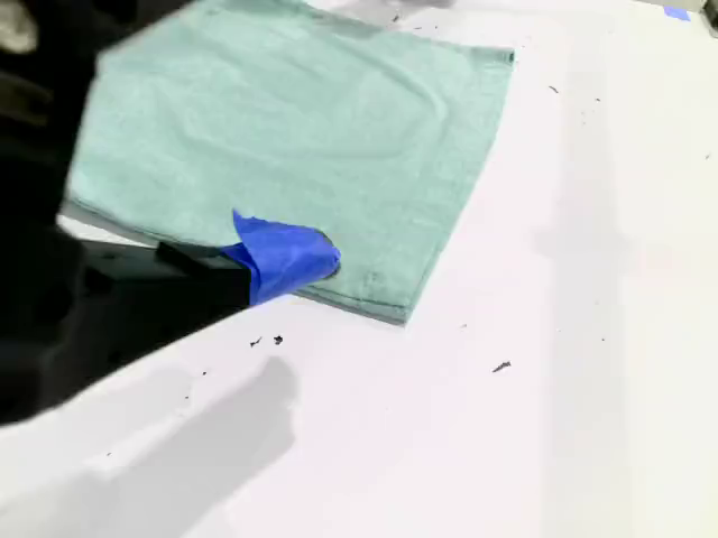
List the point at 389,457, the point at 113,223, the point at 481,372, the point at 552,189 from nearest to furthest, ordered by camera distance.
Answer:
the point at 389,457, the point at 481,372, the point at 113,223, the point at 552,189

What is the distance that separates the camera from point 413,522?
0.118 m

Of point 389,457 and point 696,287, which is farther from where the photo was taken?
point 696,287

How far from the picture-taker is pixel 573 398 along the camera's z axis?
0.147 metres

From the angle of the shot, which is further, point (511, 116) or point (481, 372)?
point (511, 116)

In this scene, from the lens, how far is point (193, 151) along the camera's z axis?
0.723 ft

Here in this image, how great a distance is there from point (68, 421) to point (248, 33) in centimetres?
28.2

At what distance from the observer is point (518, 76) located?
0.316 metres

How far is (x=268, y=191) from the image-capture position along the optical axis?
8.06 inches

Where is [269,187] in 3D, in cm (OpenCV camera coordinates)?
(-4.9, -3.3, 20.6)

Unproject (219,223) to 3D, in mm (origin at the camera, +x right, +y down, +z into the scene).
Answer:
(-63, -15, 186)

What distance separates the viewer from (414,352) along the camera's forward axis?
15.2cm

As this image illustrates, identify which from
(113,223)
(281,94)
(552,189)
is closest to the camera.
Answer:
(113,223)

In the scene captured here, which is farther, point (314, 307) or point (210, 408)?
point (314, 307)

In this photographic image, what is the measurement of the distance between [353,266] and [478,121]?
0.139 metres

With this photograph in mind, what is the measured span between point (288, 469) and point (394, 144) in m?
0.171

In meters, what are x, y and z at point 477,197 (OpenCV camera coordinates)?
(0.042, -0.030, 0.215)

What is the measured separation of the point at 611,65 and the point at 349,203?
253mm

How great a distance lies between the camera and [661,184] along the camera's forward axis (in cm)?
23.5

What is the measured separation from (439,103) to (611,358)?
0.588ft

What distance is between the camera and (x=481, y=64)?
1.039 ft

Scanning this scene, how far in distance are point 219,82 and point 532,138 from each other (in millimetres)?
174

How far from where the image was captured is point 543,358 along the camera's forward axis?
0.513 feet
